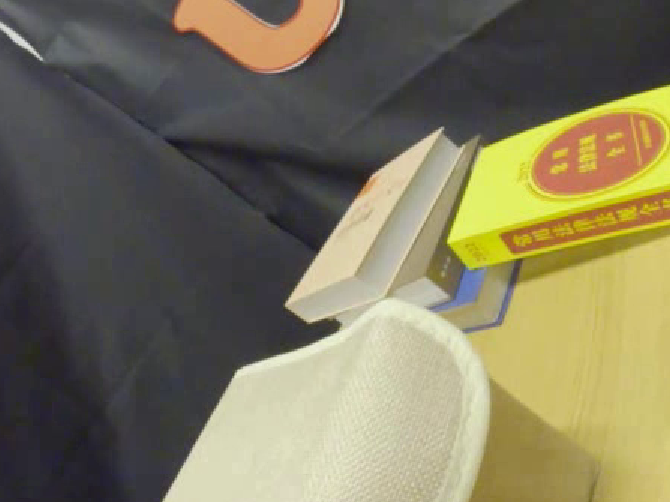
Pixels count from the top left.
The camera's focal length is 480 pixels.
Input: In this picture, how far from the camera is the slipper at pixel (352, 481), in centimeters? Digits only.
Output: 11.6
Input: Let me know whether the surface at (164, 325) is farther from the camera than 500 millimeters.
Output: Yes.
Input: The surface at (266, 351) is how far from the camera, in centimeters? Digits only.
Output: 104.6
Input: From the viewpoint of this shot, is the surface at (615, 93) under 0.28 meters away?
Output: No.
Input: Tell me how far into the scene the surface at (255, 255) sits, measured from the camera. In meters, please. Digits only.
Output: 1.088
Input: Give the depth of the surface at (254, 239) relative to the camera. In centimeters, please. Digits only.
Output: 109.5
